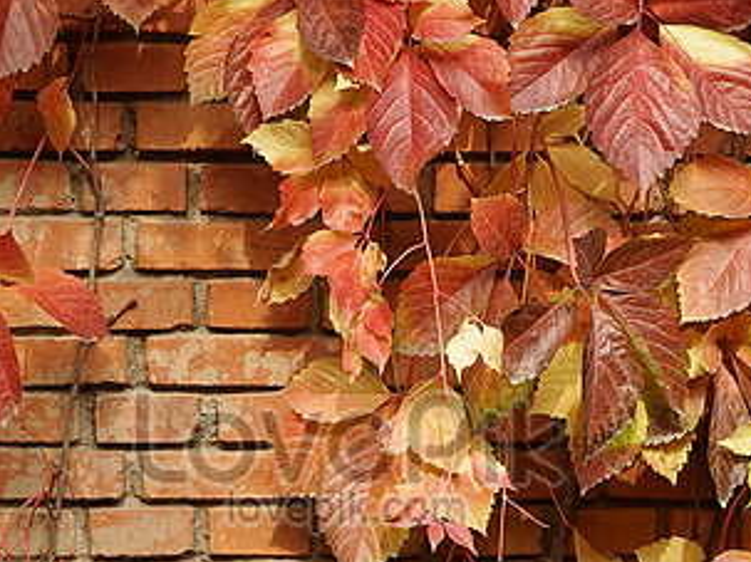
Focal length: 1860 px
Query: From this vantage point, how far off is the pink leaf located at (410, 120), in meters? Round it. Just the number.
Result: 1.8
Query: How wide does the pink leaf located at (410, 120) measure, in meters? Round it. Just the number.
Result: 0.1
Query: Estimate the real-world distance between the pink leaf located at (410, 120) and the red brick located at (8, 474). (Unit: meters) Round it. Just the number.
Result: 0.6
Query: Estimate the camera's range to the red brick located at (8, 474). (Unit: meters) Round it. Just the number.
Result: 2.0
